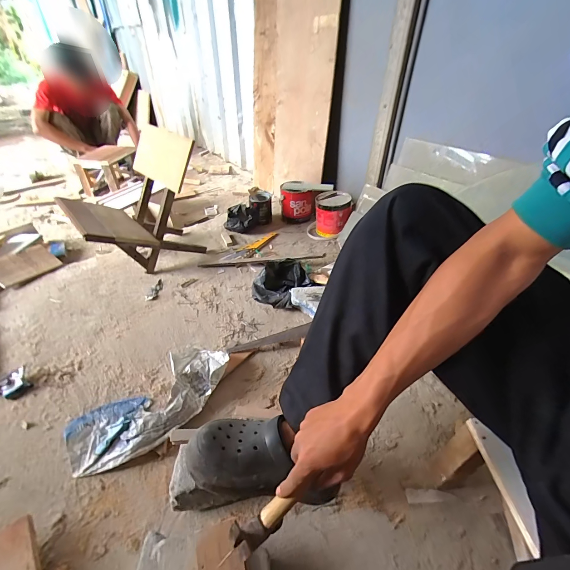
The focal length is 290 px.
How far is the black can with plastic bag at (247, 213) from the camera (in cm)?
138.2
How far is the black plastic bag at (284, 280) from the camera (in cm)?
99.5
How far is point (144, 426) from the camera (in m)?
0.670
